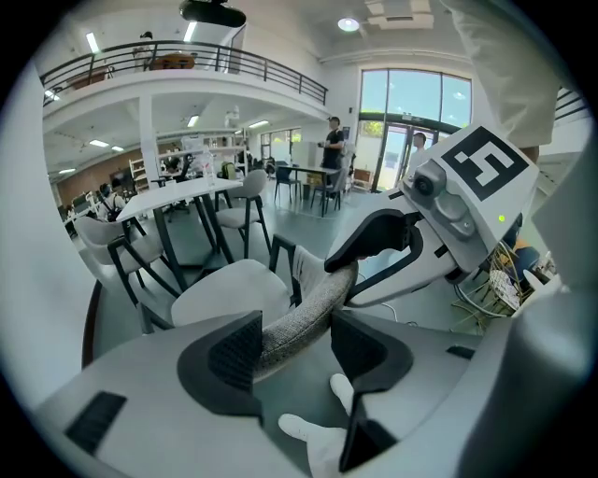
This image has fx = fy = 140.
The depth of the backrest seen at (300, 317) is 10 centimetres.
Depth comparison of the spot at (183, 263) and the spot at (364, 194): the farther is the spot at (364, 194).
The spot at (398, 247) is at a depth of 16 centimetres.
From the lens, the spot at (348, 262) is about 15 centimetres away.
Relative to the camera, the spot at (343, 216) sits at a depth of 247 centimetres.
The z-distance from the camera to the spot at (389, 165) is 382 centimetres.
From the spot at (263, 141) to the backrest seen at (300, 317) it is 681 centimetres.
